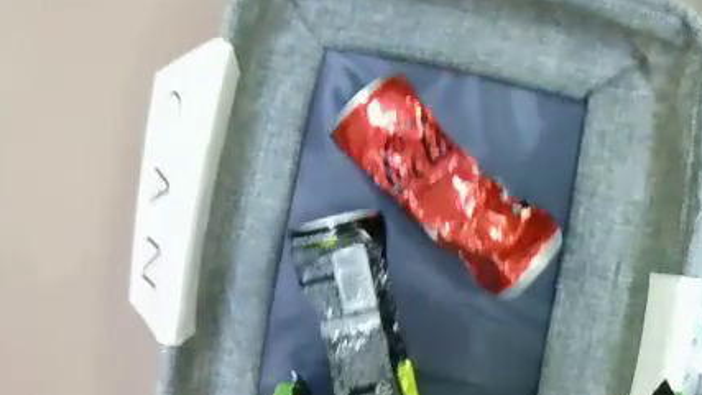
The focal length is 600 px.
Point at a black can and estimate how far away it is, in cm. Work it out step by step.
Location: (354, 323)
Endpoints: (321, 332), (395, 317)
Size in pixels = √((395 − 321)² + (332 − 317)²) = 76 px
True size ≈ 3.7 cm
Distance = focal length × true size / size in pixels = 600 × 3.7 / 76 = 29.2 cm
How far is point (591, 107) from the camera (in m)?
0.337
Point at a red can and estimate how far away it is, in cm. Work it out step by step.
Location: (447, 183)
Endpoints: (355, 96), (538, 273)
Size in pixels = √((538 − 355)² + (273 − 96)²) = 255 px
True size ≈ 12.6 cm
Distance = focal length × true size / size in pixels = 600 × 12.6 / 255 = 29.6 cm
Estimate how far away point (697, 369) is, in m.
0.499
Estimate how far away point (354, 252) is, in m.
0.283
